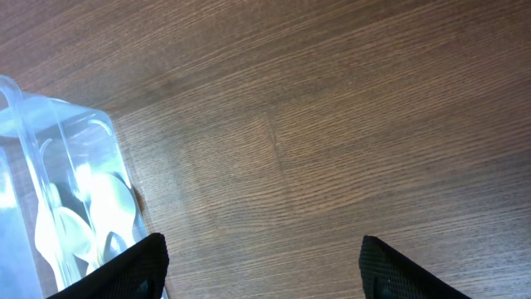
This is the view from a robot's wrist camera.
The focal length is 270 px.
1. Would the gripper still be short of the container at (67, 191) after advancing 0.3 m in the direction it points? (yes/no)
no
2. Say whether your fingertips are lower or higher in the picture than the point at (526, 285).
higher
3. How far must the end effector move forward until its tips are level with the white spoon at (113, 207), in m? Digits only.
0.148
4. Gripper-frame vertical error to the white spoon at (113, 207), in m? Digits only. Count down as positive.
0.094
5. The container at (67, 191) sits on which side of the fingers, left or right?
left
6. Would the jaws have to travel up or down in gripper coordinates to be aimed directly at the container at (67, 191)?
down
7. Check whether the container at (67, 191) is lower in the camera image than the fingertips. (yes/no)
no
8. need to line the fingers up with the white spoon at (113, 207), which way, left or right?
left
